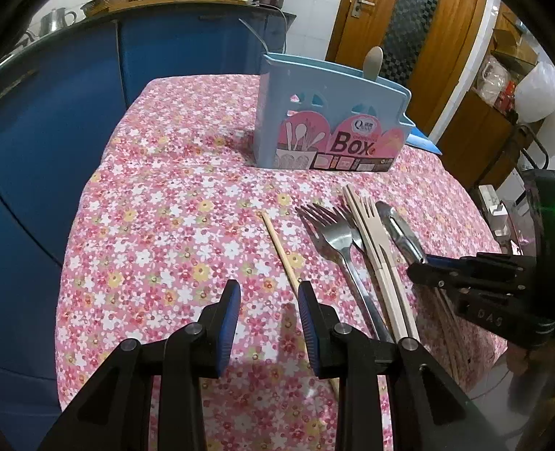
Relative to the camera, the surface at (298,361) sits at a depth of 4.8 inches.
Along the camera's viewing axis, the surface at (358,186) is 9.2 inches out.
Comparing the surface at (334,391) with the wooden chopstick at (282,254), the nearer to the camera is the surface at (334,391).
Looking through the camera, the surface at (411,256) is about 7.2 inches away.
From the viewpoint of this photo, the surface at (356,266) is 6.8 inches away.
